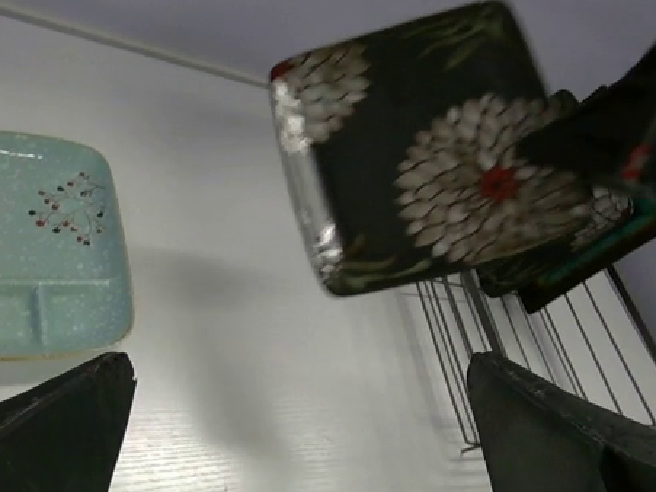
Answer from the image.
Q1. closest to fingertips? the flower plate at (428, 147) / the mint plate at (31, 261)
A1. flower plate

